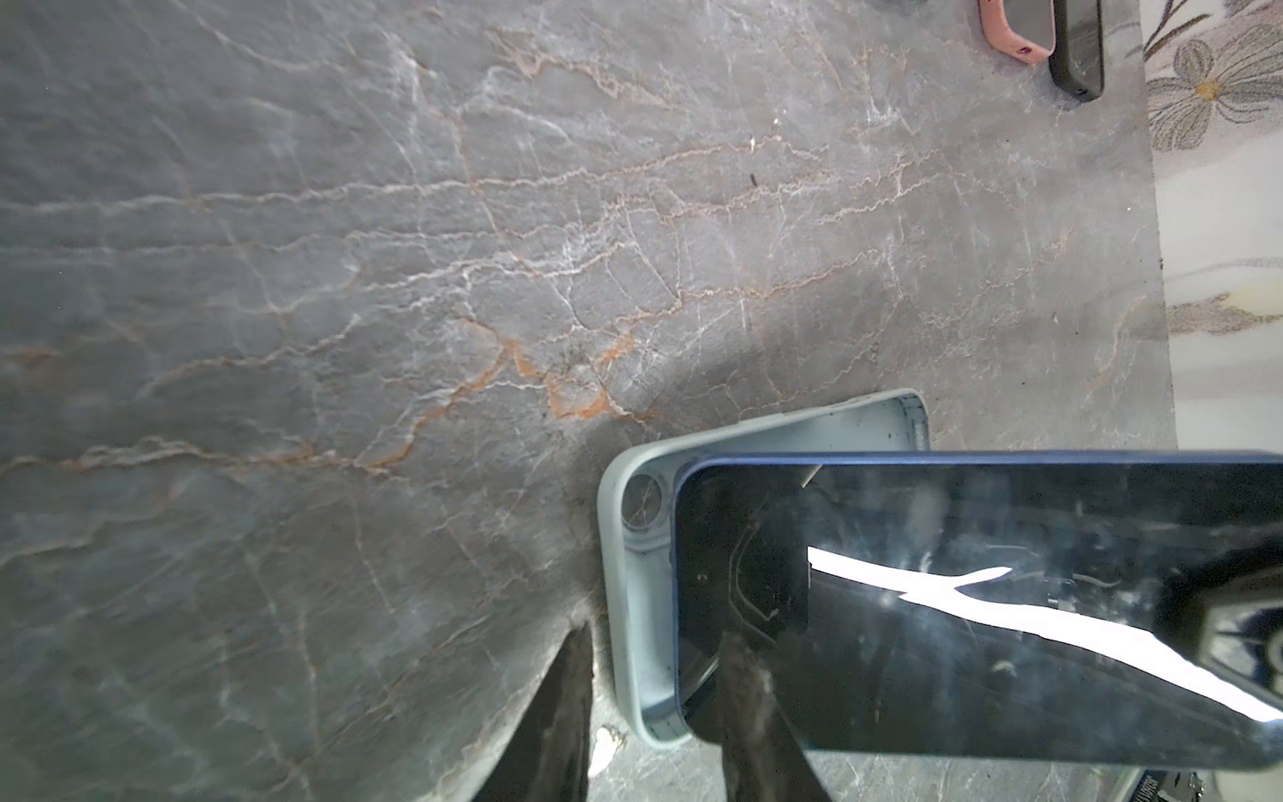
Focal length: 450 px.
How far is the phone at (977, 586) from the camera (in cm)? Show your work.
Actual span ~ 7.5 cm
Endpoints: (975, 756), (979, 454)
Span in the image = sqrt((979 - 975)**2 + (756 - 454)**2) = 302 px
Distance from the camera = focal length * actual span / span in the image = 450 * 7.5 / 302 = 11.2 cm
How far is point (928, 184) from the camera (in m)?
0.214
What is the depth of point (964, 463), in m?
0.108
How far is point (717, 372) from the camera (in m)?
0.143
